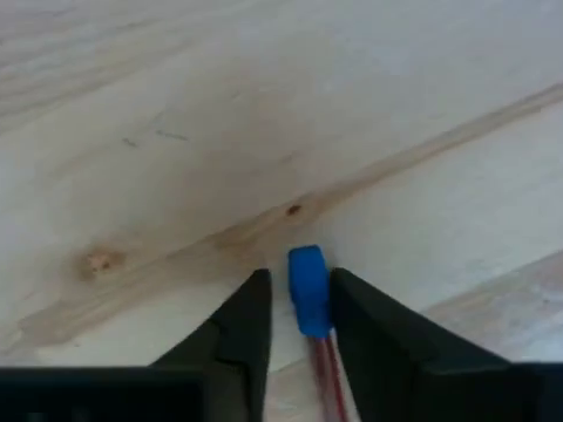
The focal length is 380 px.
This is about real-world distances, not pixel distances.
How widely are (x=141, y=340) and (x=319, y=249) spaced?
0.166 ft

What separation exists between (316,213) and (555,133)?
0.192ft

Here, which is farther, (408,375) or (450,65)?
(450,65)

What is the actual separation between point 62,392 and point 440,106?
8.7cm

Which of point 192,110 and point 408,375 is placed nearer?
point 408,375

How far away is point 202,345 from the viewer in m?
0.06

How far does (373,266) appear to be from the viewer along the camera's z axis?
9.5 cm

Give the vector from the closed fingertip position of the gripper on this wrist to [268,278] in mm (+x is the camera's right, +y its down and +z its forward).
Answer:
(-8, -3, -16)

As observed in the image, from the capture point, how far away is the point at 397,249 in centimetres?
9.4

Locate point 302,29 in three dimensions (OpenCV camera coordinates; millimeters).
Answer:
(4, -38, 80)

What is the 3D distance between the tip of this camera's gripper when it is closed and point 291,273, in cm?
1.9

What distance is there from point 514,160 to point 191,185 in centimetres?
7.5

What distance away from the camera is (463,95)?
0.284ft

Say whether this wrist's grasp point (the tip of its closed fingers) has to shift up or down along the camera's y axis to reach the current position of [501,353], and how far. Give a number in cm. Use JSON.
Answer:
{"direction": "down", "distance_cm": 1.9}

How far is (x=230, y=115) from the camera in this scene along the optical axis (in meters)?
0.08

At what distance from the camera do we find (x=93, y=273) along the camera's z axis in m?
0.09

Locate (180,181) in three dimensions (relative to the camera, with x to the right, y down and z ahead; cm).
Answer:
(-2.3, -0.7, 8.5)

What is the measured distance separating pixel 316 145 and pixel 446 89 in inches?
1.23

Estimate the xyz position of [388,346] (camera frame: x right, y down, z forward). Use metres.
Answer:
(0.019, 0.024, 0.067)

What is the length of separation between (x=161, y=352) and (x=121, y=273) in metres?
0.02

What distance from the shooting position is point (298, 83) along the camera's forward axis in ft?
0.27

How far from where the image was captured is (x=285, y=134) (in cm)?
8.5

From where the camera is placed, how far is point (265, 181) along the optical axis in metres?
0.09

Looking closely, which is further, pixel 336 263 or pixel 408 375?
pixel 336 263

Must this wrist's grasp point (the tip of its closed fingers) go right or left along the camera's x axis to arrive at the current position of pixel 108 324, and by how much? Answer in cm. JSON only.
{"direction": "left", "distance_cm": 4.8}
